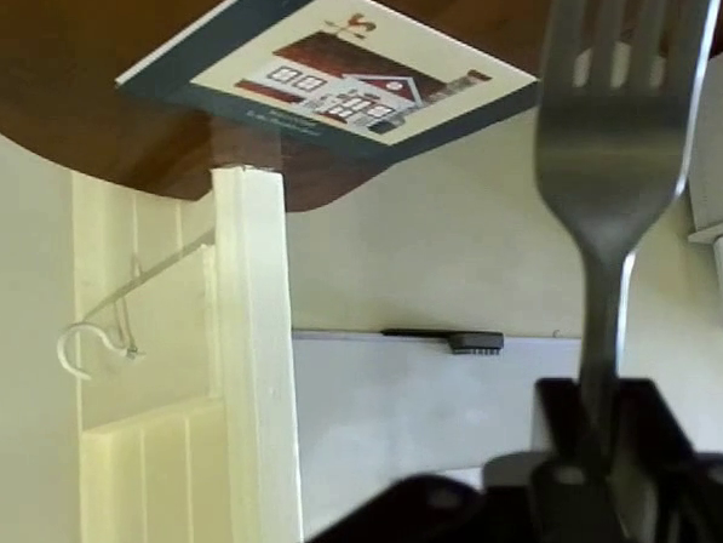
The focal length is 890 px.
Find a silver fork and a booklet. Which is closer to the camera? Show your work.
Silver fork: at (612, 131), depth ≈ 15.5 cm
Booklet: at (299, 62), depth ≈ 40.4 cm
Comparison: 15.5 < 40.4
Closer: silver fork
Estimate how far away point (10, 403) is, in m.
1.506
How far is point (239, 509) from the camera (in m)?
0.505
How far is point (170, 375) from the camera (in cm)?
57.2
